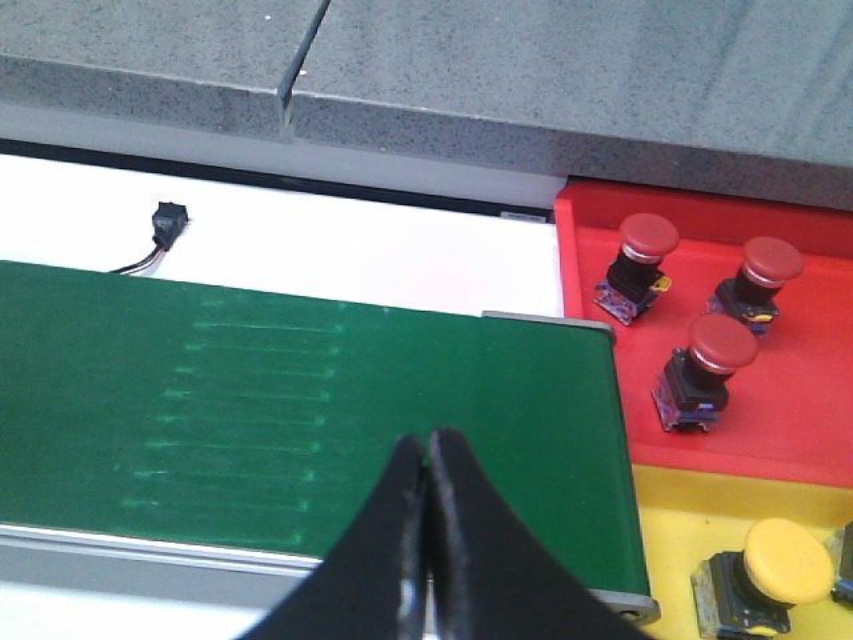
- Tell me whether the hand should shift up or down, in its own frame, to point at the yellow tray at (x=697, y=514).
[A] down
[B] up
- A
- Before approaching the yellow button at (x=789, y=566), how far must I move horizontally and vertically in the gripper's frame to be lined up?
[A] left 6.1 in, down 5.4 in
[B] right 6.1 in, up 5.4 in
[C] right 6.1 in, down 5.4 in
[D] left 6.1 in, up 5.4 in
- C
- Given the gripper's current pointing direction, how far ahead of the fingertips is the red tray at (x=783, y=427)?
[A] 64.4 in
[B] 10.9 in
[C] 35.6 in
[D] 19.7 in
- B
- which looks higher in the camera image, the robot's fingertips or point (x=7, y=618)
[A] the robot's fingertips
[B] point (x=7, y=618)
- A
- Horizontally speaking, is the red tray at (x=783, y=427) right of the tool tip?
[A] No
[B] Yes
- B
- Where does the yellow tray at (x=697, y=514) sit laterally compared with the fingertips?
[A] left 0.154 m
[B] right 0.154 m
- B
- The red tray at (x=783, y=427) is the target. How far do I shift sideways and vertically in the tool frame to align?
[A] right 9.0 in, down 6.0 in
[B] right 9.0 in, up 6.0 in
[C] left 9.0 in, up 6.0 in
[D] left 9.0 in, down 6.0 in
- A
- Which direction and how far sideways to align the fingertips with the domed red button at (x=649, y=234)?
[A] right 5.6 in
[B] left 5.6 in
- A
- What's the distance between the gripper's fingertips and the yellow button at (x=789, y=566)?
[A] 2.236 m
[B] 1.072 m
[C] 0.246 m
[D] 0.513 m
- C
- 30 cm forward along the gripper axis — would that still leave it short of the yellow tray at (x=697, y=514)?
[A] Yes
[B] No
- B
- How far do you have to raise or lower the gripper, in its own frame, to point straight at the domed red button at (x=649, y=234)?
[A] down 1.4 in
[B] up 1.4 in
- A
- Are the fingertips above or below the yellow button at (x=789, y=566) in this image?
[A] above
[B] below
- A
